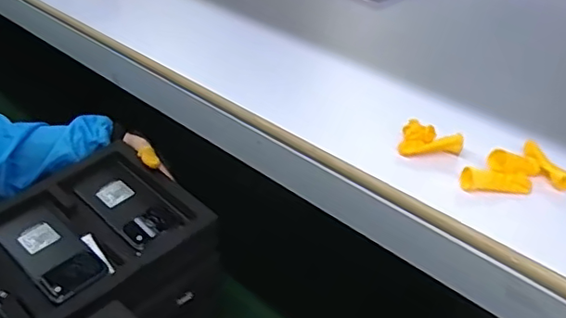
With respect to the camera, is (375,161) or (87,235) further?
(375,161)

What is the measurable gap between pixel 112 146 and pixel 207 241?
21.8cm

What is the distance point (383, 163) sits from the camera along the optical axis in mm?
1316

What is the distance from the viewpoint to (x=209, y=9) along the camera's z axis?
1078 millimetres

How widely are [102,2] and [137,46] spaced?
0.121 metres

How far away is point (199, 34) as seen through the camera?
1.091 metres

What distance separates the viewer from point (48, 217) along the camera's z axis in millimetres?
730

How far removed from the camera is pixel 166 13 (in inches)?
40.47

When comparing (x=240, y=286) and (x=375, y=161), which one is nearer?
(x=240, y=286)

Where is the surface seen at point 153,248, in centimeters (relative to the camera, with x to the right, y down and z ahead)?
(-16.7, 11.5, 71.4)

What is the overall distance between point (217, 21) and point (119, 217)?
0.502 meters

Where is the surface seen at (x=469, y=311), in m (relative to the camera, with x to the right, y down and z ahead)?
(0.275, 0.225, 0.865)

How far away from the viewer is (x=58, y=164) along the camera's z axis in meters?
0.820

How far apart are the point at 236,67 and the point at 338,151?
0.321 meters

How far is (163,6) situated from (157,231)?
0.470m

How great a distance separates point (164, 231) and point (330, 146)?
0.643 metres

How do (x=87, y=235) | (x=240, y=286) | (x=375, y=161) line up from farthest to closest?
(x=375, y=161)
(x=240, y=286)
(x=87, y=235)

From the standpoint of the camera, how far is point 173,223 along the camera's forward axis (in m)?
0.748

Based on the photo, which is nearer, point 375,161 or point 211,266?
point 211,266

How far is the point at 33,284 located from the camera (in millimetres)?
655

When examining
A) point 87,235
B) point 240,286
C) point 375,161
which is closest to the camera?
point 87,235

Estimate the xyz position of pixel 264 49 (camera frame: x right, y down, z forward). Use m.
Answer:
(-0.040, -0.229, 1.167)

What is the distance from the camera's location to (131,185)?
788 millimetres
